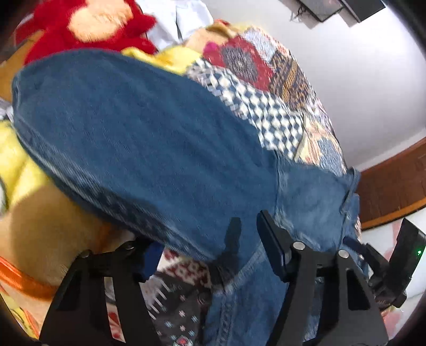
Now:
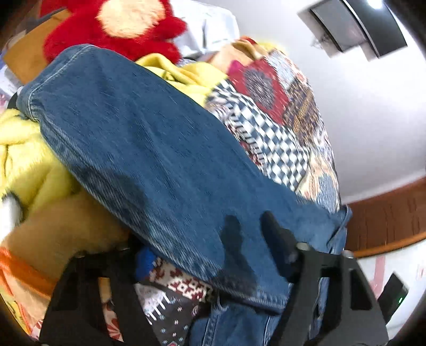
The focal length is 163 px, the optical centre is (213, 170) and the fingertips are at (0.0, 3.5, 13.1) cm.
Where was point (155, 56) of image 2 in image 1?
[129, 51]
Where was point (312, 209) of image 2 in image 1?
[316, 173]
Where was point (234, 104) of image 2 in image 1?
[209, 75]
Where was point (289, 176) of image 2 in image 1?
[284, 141]
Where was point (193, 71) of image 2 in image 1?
[167, 55]
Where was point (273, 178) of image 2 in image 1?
[267, 145]
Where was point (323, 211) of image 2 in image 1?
[329, 175]
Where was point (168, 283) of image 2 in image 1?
[164, 268]
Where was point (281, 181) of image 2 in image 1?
[276, 147]
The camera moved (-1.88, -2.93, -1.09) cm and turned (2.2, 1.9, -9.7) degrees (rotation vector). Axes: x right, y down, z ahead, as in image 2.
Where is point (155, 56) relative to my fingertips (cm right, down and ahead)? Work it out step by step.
Match in image 1: (129, 51)
Lens distortion: too large to triangulate
Depth by eye ≈ 21.4 cm
Right of the camera ≈ -9.9 cm
Down from the camera ≈ -19.4 cm
Offset = (right, down, depth) − fingertips = (-9.9, -19.4, 21.4) − (0.0, 3.5, 13.1) = (-9.9, -22.9, 8.3) cm
Would closing now pinch that exact spot? no
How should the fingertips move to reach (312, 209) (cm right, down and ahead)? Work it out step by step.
Match in image 1: (316, 173)
Lens distortion: too large to triangulate
Depth by eye ≈ 26.3 cm
Right of the camera ≈ 18.7 cm
Down from the camera ≈ 7.2 cm
Offset = (right, down, depth) − fingertips = (18.7, 7.2, 26.3) − (0.0, 3.5, 13.1) = (18.7, 3.7, 13.2) cm
Would closing now pinch that exact spot? no
